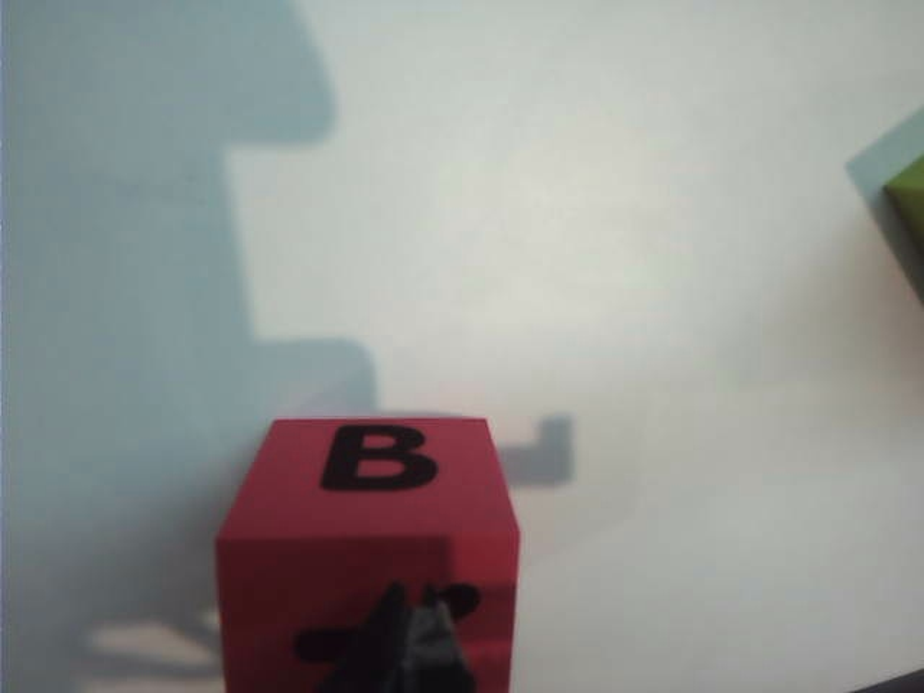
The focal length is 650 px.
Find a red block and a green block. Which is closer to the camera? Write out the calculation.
Red block: at (351, 506), depth: about 11.6 cm
Green block: at (900, 194), depth: about 14.8 cm
Comparison: 11.6 < 14.8
Answer: red block
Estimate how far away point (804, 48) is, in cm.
14.3
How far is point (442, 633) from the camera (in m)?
0.084
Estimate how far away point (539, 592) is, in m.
0.175
